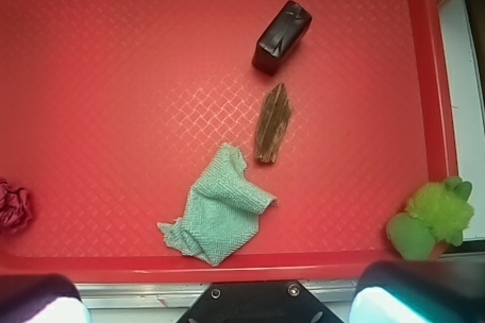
**Poking the green plush toy so it moves toward the image's vertical centre line: left or right side?
[A] right [B] left**
A

**With left and right reversed by mistake, which of the green plush toy or the black block at (282,35) would be picked as 'the one on the right'?
[A] the green plush toy [B] the black block**
B

